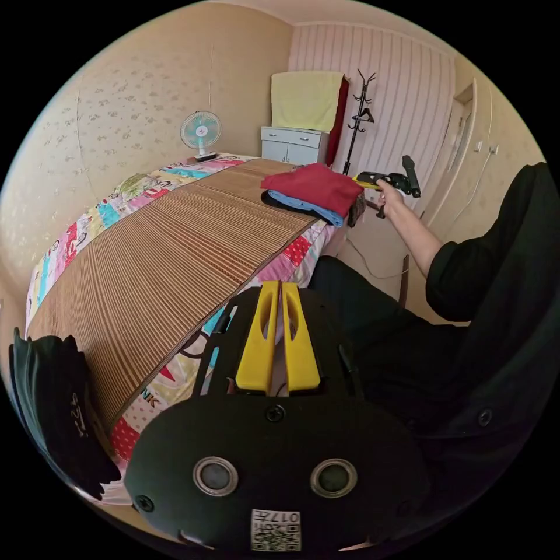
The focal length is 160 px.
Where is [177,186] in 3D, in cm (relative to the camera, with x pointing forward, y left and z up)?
(92.7, 76.5, 72.8)

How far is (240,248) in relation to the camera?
0.551 metres

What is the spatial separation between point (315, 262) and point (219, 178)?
980 mm

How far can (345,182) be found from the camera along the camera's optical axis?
0.743 m

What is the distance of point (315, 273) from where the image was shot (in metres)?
0.560

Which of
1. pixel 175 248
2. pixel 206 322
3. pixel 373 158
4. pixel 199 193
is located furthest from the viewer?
pixel 373 158

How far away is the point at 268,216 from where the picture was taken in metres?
0.684

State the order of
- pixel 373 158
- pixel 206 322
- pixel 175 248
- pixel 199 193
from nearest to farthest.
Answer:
1. pixel 206 322
2. pixel 175 248
3. pixel 199 193
4. pixel 373 158

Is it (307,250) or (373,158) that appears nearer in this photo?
(307,250)

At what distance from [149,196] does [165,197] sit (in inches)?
8.77

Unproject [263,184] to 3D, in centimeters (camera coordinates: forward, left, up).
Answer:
(72.6, 9.4, 50.8)

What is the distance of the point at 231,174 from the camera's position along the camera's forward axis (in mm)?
1030

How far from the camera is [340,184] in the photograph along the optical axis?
0.728 meters

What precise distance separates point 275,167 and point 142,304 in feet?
4.295

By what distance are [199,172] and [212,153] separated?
63.1 centimetres

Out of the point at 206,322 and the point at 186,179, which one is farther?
the point at 186,179

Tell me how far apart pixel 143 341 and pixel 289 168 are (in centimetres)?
139.6

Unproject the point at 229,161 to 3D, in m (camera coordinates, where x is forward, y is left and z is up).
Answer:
(1.274, 0.510, 1.214)

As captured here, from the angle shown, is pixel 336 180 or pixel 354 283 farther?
pixel 336 180

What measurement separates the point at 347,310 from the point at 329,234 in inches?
14.68

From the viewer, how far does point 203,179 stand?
3.251 feet

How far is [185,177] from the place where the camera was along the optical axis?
3.470ft

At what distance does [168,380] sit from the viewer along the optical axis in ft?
0.948
